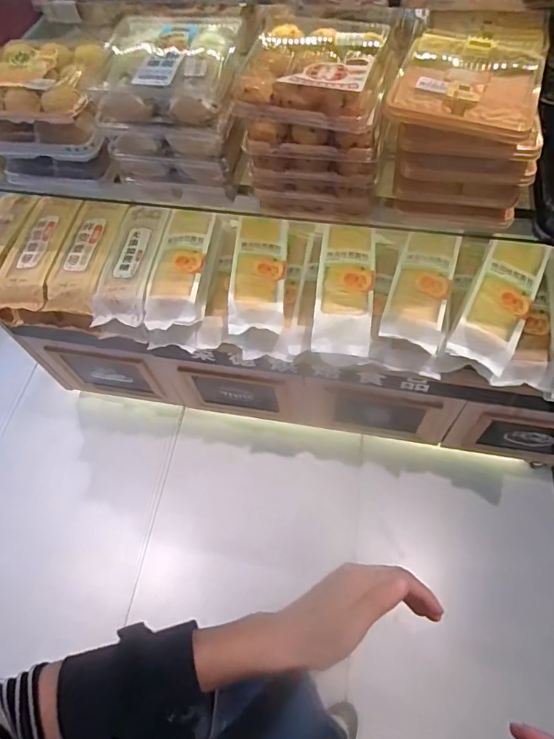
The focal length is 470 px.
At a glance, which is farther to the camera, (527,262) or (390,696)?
(390,696)

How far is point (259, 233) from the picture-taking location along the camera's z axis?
46.61 inches

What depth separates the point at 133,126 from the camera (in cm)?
68.3

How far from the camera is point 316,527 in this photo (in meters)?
1.514

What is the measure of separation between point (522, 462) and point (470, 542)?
0.944 feet

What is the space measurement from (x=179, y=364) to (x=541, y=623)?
1199mm

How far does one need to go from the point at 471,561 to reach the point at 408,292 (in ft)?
3.010

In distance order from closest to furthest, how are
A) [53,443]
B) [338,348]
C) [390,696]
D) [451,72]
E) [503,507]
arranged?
[451,72] < [338,348] < [390,696] < [503,507] < [53,443]

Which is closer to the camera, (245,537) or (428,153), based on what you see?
(428,153)

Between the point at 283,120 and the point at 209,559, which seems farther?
the point at 209,559

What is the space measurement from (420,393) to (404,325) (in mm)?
274

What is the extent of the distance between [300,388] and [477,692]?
85.5 cm

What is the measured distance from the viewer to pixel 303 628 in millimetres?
359

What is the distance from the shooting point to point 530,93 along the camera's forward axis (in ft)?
1.874

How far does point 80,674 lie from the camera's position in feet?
1.212

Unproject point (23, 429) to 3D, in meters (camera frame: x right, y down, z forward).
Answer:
(-0.884, 0.204, 1.685)

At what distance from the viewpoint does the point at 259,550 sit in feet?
4.984

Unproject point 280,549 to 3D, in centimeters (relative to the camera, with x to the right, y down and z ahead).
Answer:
(1.1, 55.8, 151.9)

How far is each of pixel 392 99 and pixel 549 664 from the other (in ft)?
4.629

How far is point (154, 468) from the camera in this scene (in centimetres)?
155.8

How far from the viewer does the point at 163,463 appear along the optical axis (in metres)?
1.554

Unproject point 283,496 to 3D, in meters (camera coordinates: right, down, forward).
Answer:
(0.020, 0.407, 1.561)

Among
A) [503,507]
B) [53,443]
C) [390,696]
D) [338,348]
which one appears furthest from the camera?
[53,443]
